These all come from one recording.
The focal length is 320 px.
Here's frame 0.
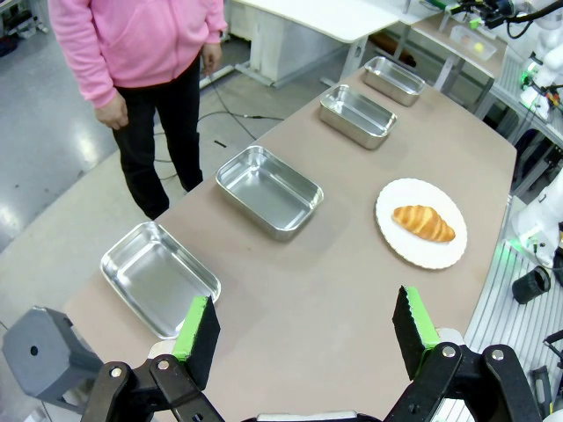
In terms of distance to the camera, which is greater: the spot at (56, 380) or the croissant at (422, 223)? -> spot at (56, 380)
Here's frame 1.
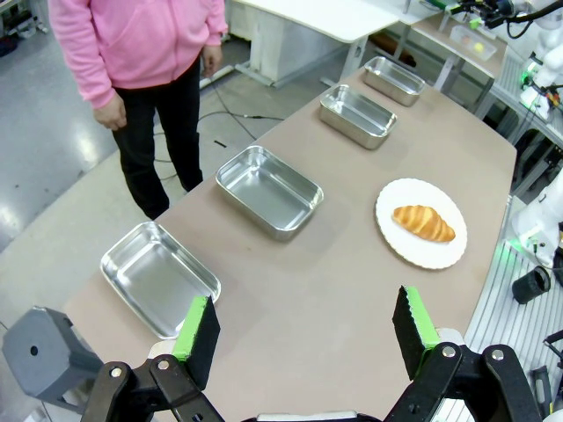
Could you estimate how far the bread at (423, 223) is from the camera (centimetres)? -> 60.4
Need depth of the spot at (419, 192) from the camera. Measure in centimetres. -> 68.3
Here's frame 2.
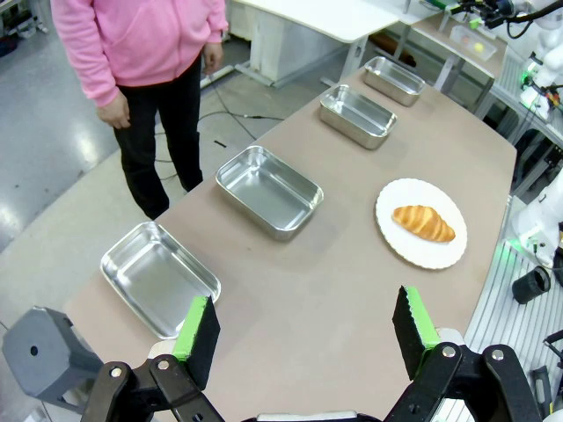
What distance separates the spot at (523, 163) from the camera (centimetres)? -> 211.6
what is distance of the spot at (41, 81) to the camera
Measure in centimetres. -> 207.9
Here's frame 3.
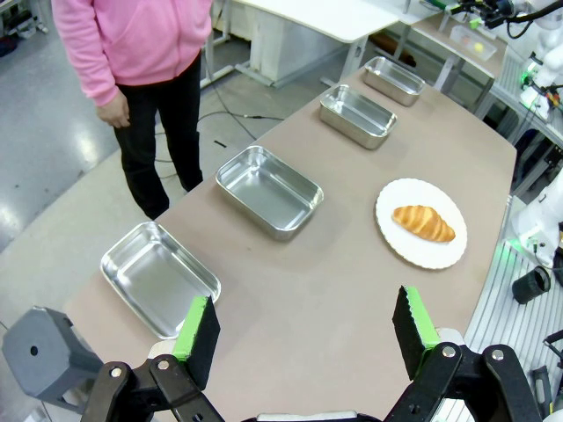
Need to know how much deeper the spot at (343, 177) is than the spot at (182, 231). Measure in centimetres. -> 12.6
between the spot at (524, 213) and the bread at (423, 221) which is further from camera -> spot at (524, 213)
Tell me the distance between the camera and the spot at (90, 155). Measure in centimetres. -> 171.8
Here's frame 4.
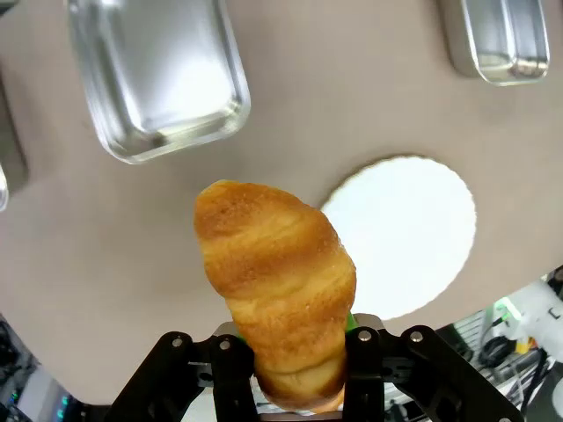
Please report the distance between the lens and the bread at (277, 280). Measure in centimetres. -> 10.1
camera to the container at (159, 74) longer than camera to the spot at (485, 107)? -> no
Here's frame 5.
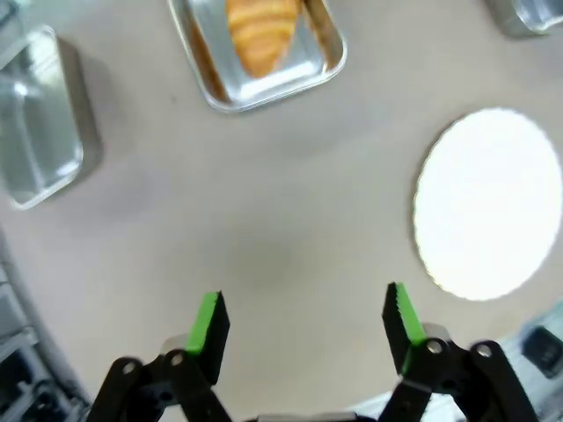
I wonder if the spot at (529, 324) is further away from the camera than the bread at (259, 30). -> yes
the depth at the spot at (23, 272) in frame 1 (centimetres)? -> 127.4
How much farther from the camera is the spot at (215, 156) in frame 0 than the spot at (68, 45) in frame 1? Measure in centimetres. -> 129.8
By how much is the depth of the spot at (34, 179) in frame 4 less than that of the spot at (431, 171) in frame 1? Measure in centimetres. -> 45.8
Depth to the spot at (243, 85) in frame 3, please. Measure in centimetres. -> 221.7
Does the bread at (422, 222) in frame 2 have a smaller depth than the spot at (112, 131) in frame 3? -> yes
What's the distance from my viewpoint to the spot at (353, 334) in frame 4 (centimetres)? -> 10.8
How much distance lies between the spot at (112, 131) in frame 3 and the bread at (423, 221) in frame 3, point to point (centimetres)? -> 195.1
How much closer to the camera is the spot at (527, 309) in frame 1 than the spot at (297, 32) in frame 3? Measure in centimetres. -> 123.6
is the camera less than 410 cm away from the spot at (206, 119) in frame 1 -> yes
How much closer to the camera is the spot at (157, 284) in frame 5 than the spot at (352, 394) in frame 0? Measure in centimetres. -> 11.3
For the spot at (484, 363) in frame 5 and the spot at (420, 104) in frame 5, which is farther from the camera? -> spot at (420, 104) in frame 5
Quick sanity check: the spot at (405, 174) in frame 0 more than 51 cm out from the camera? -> yes
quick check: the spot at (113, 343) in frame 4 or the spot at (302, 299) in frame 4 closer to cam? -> spot at (302, 299) in frame 4
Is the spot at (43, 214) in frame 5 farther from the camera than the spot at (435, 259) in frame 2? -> no
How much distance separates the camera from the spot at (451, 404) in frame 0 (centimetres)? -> 54.2
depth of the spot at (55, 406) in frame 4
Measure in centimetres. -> 127.9
